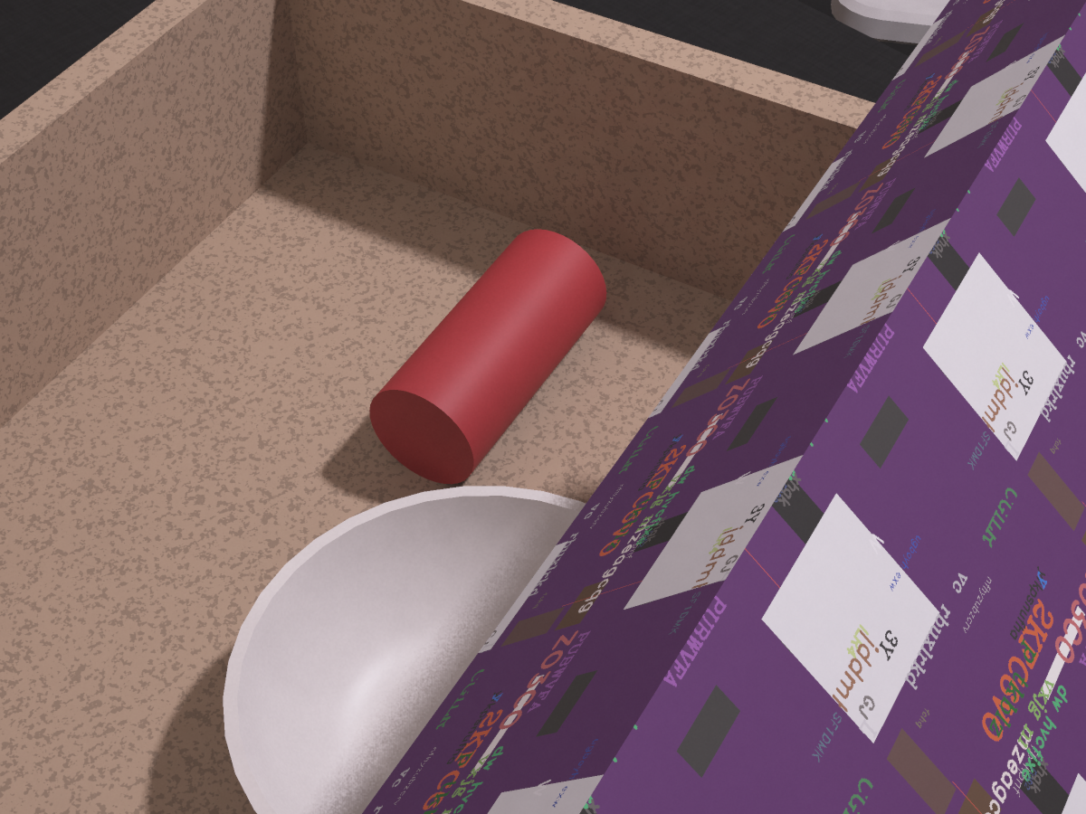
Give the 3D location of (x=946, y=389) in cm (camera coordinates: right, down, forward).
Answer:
(5.4, -0.2, 22.4)

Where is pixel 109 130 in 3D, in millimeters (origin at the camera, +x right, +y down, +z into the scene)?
(-114, -73, 441)

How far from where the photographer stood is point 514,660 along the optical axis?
220 mm

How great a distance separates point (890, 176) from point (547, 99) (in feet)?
0.671

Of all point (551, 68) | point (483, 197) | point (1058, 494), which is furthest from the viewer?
point (483, 197)

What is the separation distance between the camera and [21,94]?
21.78 inches

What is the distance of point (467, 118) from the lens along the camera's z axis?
0.485 m

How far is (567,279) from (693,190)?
4.5 centimetres

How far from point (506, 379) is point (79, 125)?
5.04 inches

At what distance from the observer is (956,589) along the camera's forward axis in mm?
214

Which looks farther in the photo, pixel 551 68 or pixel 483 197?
pixel 483 197

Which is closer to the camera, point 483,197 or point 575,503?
point 575,503

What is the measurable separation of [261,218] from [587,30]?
12.2 cm

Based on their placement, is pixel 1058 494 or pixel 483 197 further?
pixel 483 197

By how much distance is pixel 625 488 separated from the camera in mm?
243

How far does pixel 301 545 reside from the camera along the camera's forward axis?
418 mm

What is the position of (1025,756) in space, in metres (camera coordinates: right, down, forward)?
(0.062, 0.045, 0.213)

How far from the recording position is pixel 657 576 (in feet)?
0.681

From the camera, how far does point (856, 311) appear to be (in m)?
0.233

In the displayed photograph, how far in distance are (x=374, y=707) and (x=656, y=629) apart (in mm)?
198

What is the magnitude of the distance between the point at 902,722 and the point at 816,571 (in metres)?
0.021

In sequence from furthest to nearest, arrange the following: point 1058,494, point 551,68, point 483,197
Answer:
point 483,197
point 551,68
point 1058,494

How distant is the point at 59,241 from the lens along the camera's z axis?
1.442 ft
